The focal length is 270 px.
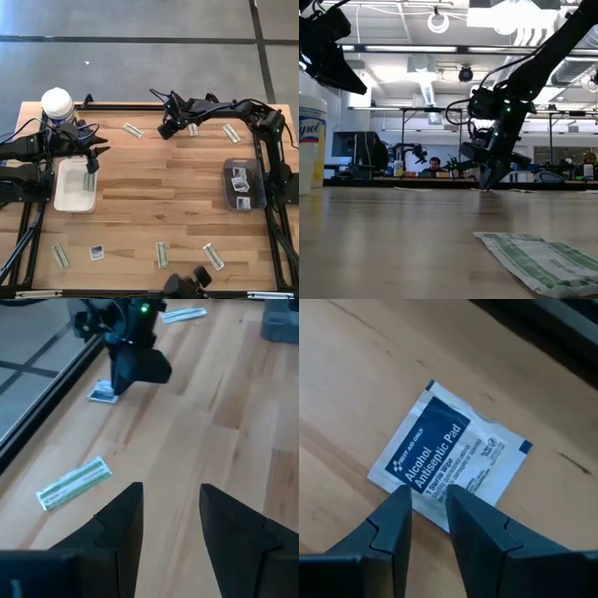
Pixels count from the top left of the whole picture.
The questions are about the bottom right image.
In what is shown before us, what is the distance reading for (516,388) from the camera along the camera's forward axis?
115 millimetres

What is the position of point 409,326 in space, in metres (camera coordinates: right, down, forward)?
(-0.016, -0.051, 0.111)

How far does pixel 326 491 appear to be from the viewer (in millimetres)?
103

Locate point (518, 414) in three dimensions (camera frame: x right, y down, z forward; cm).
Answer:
(2.8, -1.4, 11.4)

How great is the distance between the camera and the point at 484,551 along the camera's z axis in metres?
0.07

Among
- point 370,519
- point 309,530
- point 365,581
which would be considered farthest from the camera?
point 309,530

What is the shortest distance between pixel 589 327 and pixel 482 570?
3.82 inches

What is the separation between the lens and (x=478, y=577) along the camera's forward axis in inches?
2.90

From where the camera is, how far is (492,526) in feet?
0.23

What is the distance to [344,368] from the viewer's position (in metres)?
0.11

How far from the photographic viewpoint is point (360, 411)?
107 mm

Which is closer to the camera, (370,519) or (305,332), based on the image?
(370,519)

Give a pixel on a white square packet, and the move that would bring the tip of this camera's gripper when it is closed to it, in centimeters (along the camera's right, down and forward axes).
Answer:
[448,457], offset (0.6, -1.5, 0.0)

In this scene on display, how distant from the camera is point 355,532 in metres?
0.06

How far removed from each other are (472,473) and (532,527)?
3.2 centimetres

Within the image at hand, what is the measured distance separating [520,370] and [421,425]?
4.6cm

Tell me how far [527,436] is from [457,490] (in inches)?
1.48

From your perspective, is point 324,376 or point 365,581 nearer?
point 365,581
